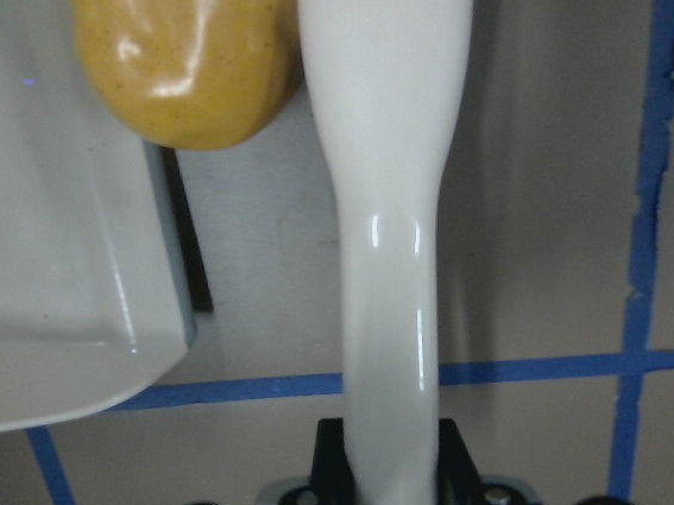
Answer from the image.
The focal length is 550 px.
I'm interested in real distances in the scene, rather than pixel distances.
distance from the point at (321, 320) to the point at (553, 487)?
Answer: 12.7 centimetres
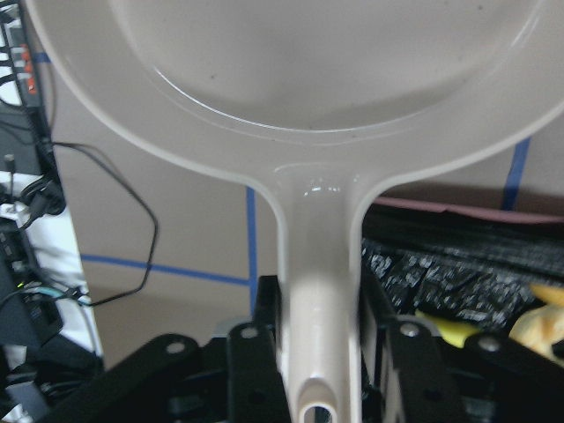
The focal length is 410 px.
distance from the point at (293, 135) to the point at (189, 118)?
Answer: 4.5 centimetres
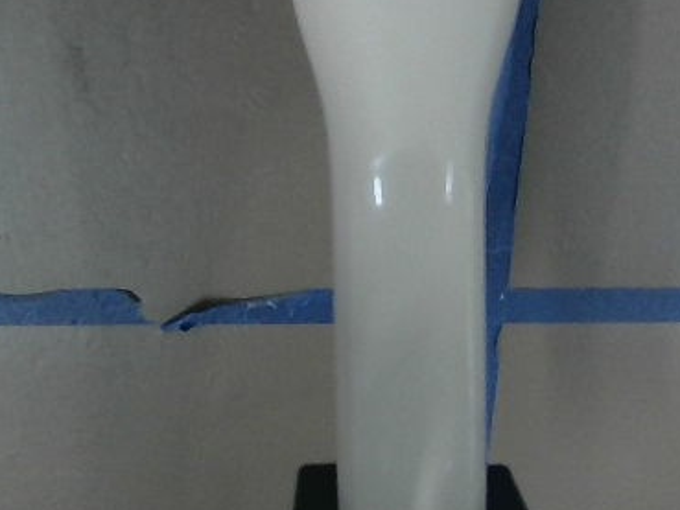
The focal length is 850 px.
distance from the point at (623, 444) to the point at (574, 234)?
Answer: 6.6 centimetres
